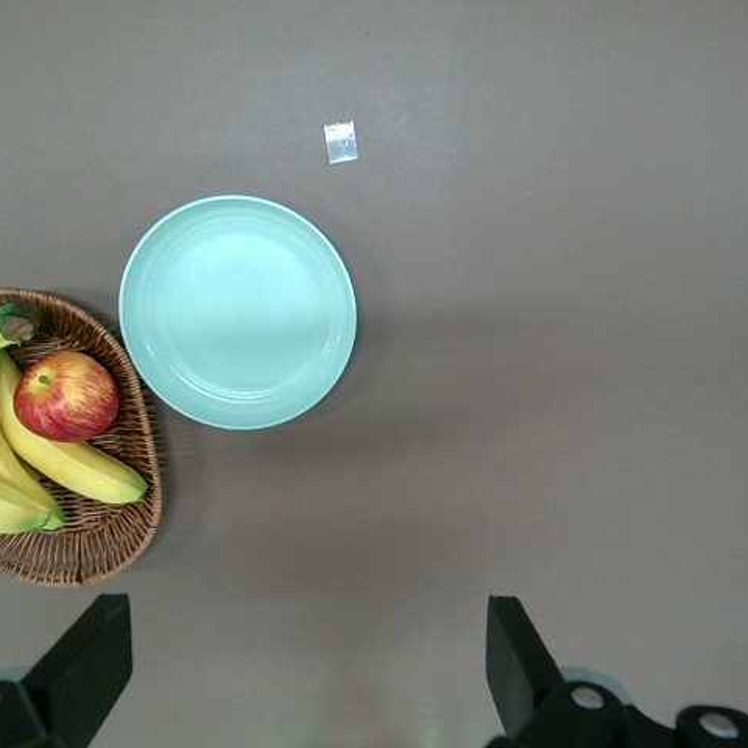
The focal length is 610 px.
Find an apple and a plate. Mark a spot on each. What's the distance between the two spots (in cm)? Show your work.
Apple: at (66, 398), depth ≈ 47.9 cm
Plate: at (239, 315), depth ≈ 52.5 cm
Gap across the image ≈ 14.8 cm
Depth gap = 52.5 − 47.9 = 4.6 cm
Straight-line distance = √(gap across the image² + depth gap²) = √(14.8² + 4.6²) = 15.5 cm
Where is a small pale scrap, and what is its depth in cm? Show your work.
Location: (342, 147)
Edges: (338, 124), (344, 161)
Size in the image = √((344 − 338)² + (161 − 124)²) = 37 px
Actual size ≈ 2.9 cm
Distance from the camera = focal length × actual size ÷ size in the image = 610 × 2.9 ÷ 37 = 47.8 cm
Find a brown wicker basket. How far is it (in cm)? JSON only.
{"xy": [100, 538], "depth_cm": 57.4}
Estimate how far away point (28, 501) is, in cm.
50.0
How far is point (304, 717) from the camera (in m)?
0.65
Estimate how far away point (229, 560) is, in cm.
59.8
